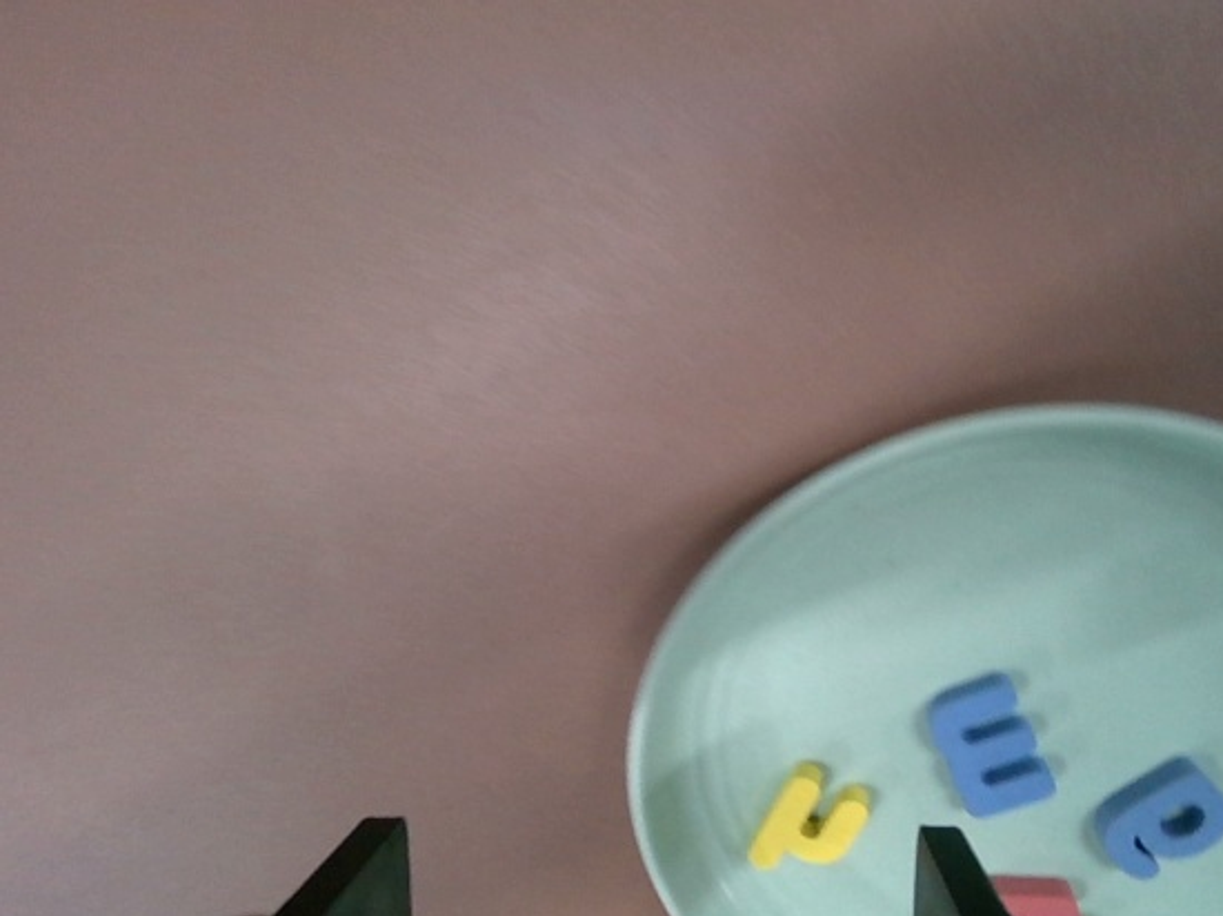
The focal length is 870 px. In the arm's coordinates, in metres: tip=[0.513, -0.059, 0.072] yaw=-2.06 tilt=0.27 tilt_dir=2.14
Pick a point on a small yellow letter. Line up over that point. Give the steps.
Small yellow letter: at (792, 828)
Where the gripper would land: (714, 694)
Error right in the picture ~ 0.021 m
Error up in the picture ~ -0.040 m
Picture right, in the arm's axes = (cos(yaw), sin(yaw)) = (cos(-2.06), sin(-2.06)) = (-0.470, -0.883)
Picture up, in the arm's axes = (-sin(yaw), cos(yaw)) = (0.883, -0.470)
Move = error right * picture right + error up * picture up = 0.021 * (-0.470, -0.883) + (-0.040) * (0.883, -0.470) = (-0.045, 0.000) m
Target = tip + move = (0.513, -0.059) + (-0.045, 0.000) = (0.468, -0.059) m
Length of the move = sqrt((-0.045)**2 + 0.000**2) = 0.045 m
Lined up already (within 0.02 m)? 0.045 >= 0.02, so no
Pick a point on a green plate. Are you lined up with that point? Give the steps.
Green plate: at (1188, 590)
Where the gripper would land: (714, 694)
Error right in the picture ~ 0.115 m
Error up in the picture ~ 0.033 m
Picture right, in the arm's axes = (cos(yaw), sin(yaw)) = (cos(-2.06), sin(-2.06)) = (-0.470, -0.883)
Picture up, in the arm's axes = (-sin(yaw), cos(yaw)) = (0.883, -0.470)
Move = error right * picture right + error up * picture up = 0.115 * (-0.470, -0.883) + 0.033 * (0.883, -0.470) = (-0.025, -0.117) m
Target = tip + move = (0.513, -0.059) + (-0.025, -0.117) = (0.488, -0.176) m
Length of the move = sqrt((-0.025)**2 + (-0.117)**2) = 0.120 m
Lined up (within 0.02 m)? 0.120 >= 0.02, so no
